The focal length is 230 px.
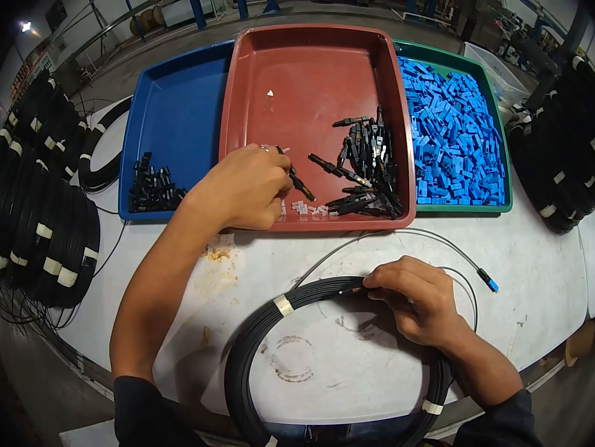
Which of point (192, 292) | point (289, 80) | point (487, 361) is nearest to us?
point (487, 361)

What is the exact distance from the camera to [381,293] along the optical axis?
0.731 ft

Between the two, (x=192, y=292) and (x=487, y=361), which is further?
(x=192, y=292)

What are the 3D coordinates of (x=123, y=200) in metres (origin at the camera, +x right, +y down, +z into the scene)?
(-0.319, -0.042, 0.329)

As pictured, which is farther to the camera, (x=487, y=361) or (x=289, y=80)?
(x=289, y=80)

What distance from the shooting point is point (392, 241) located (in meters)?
0.31

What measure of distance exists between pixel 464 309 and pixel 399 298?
0.16 m

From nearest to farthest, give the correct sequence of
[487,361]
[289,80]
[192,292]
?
[487,361], [192,292], [289,80]

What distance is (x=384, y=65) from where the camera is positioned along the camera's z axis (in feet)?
1.04

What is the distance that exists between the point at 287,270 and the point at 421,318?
18.2cm

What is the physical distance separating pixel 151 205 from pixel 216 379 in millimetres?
294

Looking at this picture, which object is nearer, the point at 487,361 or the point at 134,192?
the point at 487,361

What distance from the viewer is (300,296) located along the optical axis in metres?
0.25

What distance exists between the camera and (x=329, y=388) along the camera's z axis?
239 millimetres

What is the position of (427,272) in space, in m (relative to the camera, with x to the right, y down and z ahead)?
(0.124, 0.047, 0.189)

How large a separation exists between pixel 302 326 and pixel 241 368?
0.10 m

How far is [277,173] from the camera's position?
0.25m

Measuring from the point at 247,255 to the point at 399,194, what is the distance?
0.23 m

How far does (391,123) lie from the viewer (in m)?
0.31

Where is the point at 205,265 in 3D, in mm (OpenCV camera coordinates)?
(-136, 61, 314)

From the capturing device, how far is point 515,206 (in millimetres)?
305

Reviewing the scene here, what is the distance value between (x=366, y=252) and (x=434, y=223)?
125 mm

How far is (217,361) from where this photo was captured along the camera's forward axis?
262 millimetres
